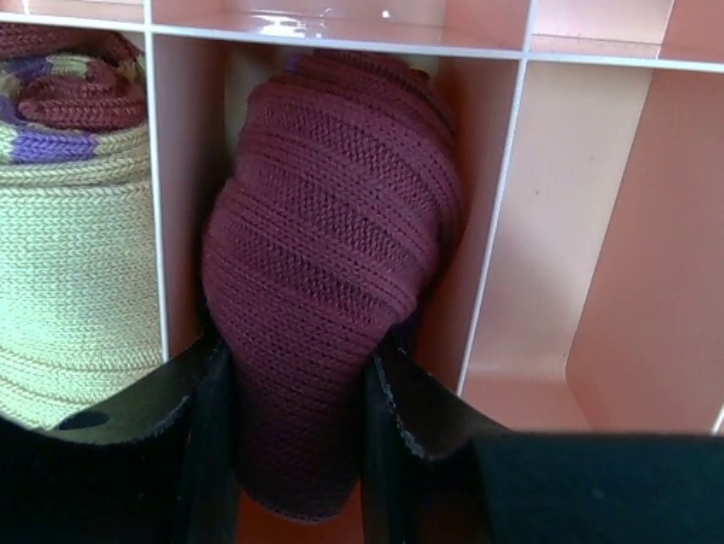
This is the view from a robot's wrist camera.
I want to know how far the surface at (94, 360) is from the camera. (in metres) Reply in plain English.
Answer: The z-distance from the camera to the surface at (94, 360) is 0.114m.
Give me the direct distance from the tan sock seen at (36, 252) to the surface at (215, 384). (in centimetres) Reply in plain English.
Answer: The direct distance between the tan sock seen at (36, 252) and the surface at (215, 384) works out to 4.1cm.
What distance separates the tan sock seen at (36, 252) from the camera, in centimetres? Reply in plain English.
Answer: Measured from the camera, the tan sock seen at (36, 252) is 9.7cm away.
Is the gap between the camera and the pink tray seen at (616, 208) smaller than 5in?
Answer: no
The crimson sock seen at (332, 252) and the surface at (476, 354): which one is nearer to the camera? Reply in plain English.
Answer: Looking at the crimson sock seen at (332, 252) and the surface at (476, 354), the camera sits closer to the crimson sock seen at (332, 252).
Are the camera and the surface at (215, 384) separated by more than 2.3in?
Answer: yes
